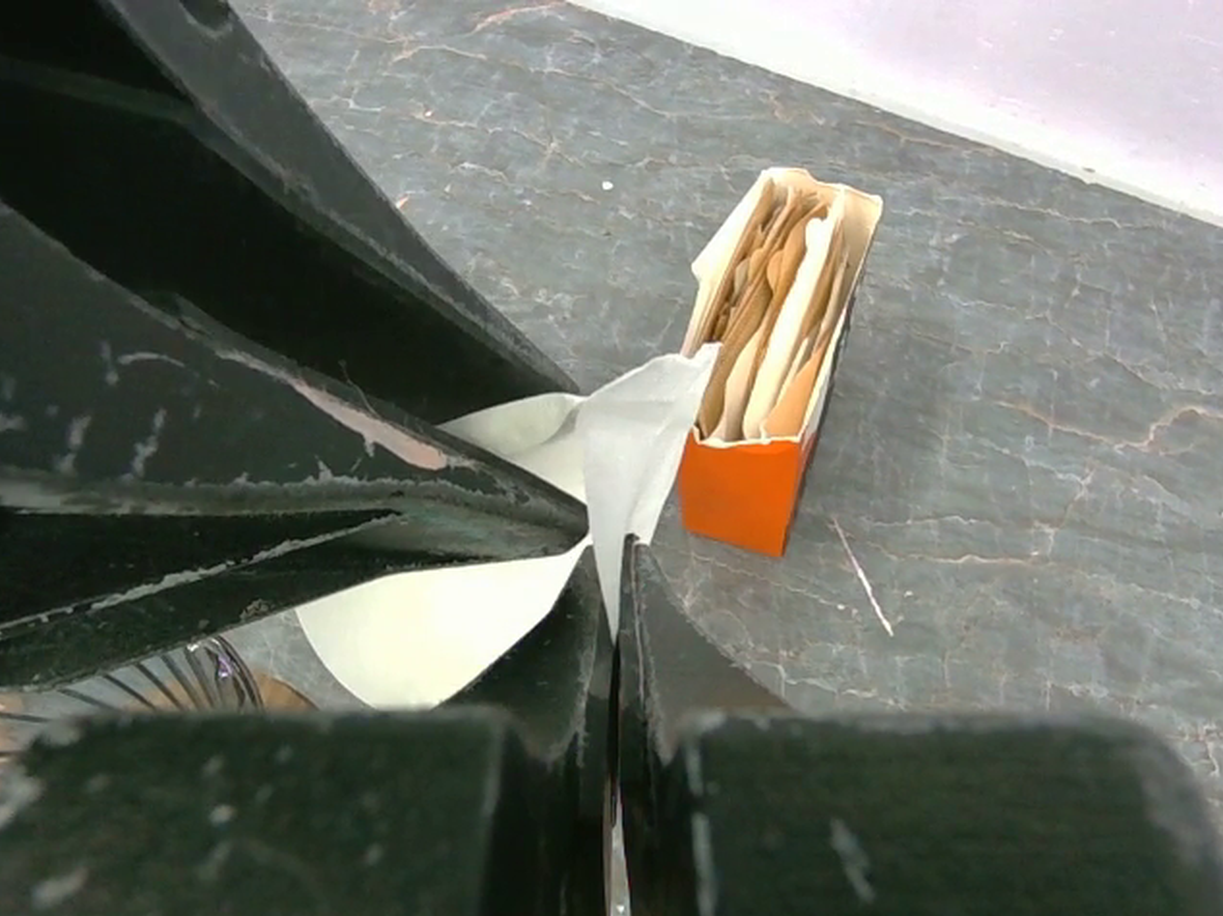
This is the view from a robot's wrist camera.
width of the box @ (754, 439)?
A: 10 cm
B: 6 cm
B
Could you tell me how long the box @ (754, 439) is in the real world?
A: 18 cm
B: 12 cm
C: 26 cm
A
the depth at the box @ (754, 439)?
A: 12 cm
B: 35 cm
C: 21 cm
B
